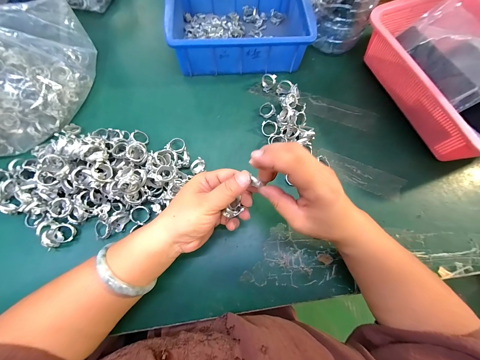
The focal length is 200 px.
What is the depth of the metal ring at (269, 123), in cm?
34.0
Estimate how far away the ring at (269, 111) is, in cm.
35.5
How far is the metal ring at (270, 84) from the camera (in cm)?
36.5
